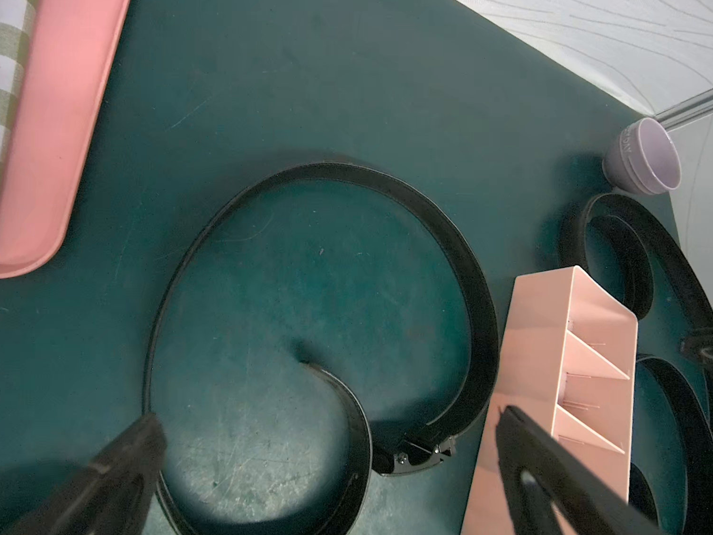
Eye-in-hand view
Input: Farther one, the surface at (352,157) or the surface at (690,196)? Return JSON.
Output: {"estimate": "surface at (690,196)"}
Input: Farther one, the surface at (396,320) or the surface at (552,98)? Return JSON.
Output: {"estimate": "surface at (552,98)"}
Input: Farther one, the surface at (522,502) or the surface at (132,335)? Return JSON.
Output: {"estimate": "surface at (132,335)"}
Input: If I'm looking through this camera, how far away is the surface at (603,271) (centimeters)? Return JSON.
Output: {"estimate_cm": 52.6}
